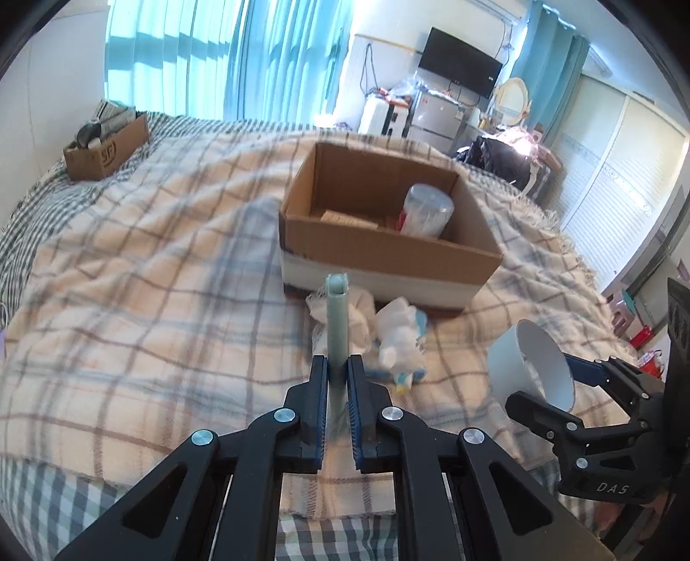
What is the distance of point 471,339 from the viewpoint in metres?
0.29

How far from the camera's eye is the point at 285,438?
6.6 centimetres

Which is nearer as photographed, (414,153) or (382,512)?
(382,512)

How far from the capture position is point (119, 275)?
20.2 centimetres

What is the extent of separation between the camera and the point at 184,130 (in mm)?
521

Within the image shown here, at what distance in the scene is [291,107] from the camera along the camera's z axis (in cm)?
196.3

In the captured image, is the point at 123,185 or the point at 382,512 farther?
the point at 123,185

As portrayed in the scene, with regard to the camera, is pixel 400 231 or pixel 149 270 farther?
pixel 400 231

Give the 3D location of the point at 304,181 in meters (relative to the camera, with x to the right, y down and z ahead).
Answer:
(-0.047, -0.119, 0.302)

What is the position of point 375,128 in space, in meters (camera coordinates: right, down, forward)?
(0.230, -1.113, 1.721)

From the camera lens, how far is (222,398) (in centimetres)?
16.9

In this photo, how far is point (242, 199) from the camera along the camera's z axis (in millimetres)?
362

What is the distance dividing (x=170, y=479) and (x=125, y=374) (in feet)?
0.51

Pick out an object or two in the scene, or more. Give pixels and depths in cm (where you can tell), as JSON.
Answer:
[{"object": "small cardboard box", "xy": [106, 146]}, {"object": "open cardboard box", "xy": [388, 254], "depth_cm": 23.0}]

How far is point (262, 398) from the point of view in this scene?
0.19m

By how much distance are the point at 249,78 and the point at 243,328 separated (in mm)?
2377

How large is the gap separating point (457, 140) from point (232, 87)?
1932 millimetres
